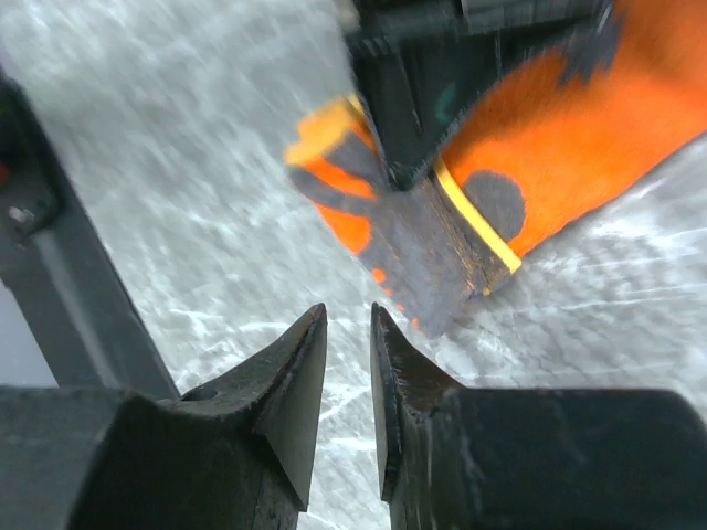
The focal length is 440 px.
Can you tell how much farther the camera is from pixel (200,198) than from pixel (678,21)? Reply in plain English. Close to 12.0 cm.
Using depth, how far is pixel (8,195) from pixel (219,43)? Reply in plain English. My estimate is 23.5 cm.
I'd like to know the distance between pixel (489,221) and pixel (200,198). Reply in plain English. They're about 19.7 cm apart.
